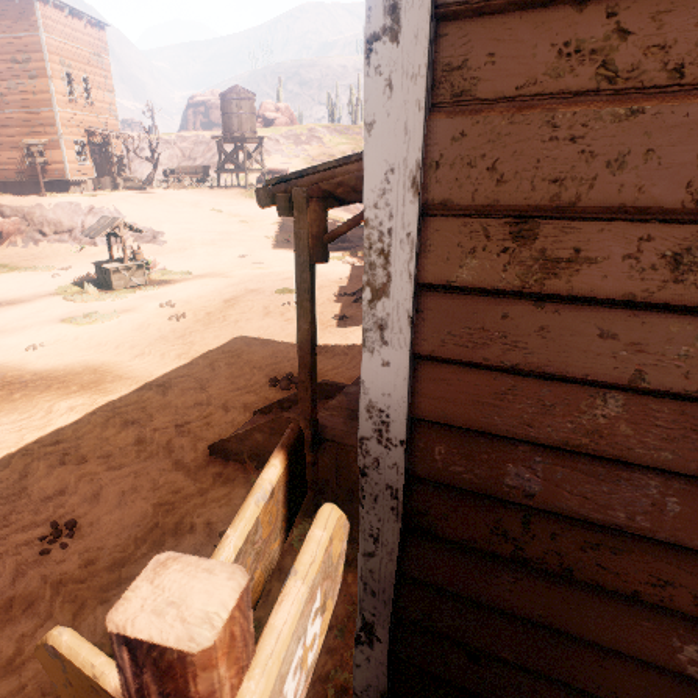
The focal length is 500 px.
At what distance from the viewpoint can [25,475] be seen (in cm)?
645

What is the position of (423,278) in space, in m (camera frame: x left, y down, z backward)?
(-0.20, -0.20, -1.44)

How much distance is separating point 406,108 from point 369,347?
0.66m

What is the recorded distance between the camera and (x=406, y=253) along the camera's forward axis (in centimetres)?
142

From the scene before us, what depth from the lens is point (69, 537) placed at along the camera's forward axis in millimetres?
5329

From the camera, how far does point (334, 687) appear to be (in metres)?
3.87

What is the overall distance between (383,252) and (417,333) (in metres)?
0.26

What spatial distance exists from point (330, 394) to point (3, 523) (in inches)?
174

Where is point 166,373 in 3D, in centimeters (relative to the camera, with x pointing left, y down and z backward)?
(370, 51, -973)

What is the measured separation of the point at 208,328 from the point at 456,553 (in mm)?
11524

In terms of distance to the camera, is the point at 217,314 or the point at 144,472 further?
the point at 217,314

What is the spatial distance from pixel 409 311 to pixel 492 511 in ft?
2.27

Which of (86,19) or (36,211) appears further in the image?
(86,19)

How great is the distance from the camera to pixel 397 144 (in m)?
1.34

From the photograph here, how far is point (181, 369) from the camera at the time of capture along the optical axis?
1002 centimetres

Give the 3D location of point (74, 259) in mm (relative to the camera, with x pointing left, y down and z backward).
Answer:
(12808, -4126, -22167)

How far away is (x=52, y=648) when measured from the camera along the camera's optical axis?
1211 mm

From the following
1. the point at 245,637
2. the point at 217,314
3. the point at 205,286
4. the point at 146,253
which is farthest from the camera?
the point at 146,253

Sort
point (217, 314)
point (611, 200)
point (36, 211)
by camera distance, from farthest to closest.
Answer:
point (36, 211) > point (217, 314) > point (611, 200)

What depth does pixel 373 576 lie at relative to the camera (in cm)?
186

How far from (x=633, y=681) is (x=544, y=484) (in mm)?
702

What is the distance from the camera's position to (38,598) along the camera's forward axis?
180 inches

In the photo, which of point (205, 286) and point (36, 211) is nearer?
point (205, 286)
